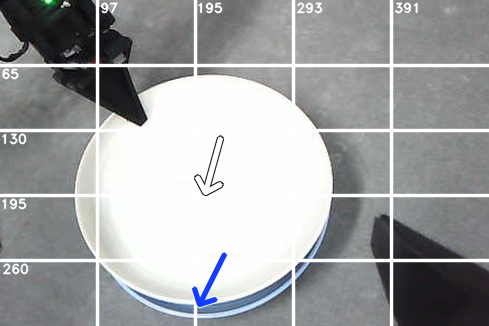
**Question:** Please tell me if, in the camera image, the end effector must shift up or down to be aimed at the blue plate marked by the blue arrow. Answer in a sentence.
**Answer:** For the jaws to point directly at the blue plate marked by the blue arrow, the camera frame direction is down.

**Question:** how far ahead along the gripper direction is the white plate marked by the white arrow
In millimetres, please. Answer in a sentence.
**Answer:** Moving straight along its axis, the tool tip reaches the level of the white plate marked by the white arrow after 270 mm.

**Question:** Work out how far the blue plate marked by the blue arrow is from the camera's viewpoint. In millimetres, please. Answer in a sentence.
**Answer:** The camera sees the blue plate marked by the blue arrow at a depth of 359 mm.

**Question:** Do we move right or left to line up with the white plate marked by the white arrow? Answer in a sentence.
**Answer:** Compared with the jaws, the white plate marked by the white arrow is off to the right.

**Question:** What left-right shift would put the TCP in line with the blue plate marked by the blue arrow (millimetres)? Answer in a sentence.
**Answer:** The arm's lateral step to align the jaws with the blue plate marked by the blue arrow is 9 mm right.

